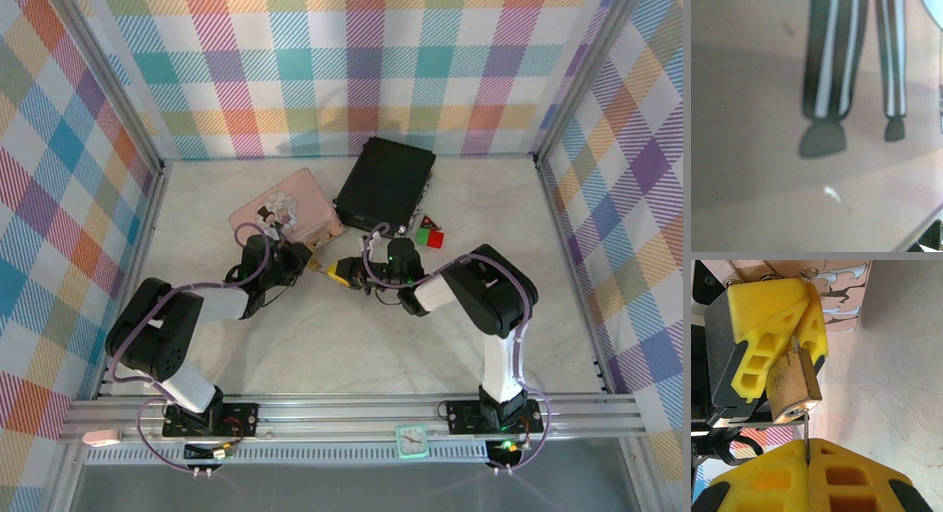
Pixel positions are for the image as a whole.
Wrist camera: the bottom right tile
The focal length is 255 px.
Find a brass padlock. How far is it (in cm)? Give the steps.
Pixel: (791, 386)
Opposite edges: (783, 355), (799, 416)
Span in the image = sqrt((799 - 783)**2 + (416 - 355)**2) = 63 px
Actual span ~ 2.9 cm
Depth = focal length * actual span / span in the image = 255 * 2.9 / 63 = 11.7 cm
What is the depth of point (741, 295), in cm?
11.6
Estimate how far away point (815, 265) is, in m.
0.122
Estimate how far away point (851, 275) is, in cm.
13.5
